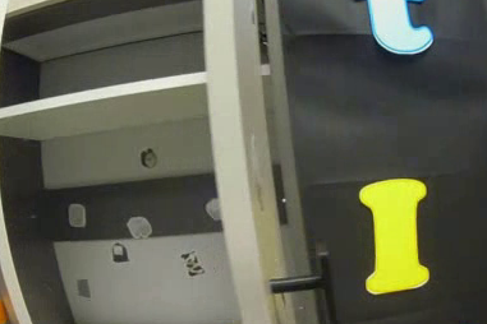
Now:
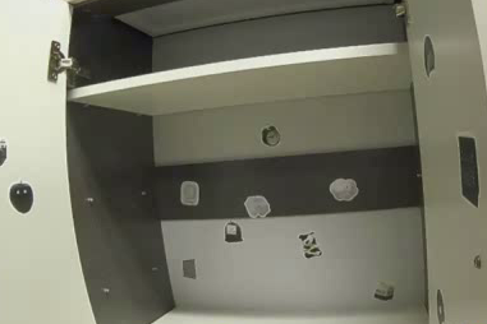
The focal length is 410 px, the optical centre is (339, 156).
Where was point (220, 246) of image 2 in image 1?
[109, 266]
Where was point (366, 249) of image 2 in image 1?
hidden
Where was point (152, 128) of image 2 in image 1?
[41, 152]
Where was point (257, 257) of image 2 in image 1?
[143, 276]
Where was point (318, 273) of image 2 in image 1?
[201, 291]
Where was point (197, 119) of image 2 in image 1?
[81, 143]
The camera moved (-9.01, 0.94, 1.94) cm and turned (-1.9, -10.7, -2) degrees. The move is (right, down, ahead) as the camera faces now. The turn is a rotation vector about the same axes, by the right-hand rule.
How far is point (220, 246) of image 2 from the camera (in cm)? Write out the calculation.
In image 1: (109, 266)
Lens distortion: too large to triangulate
Depth ≈ 71.2 cm
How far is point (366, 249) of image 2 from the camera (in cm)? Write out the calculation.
In image 1: hidden, so can't triangulate
Depth ≈ 70.2 cm
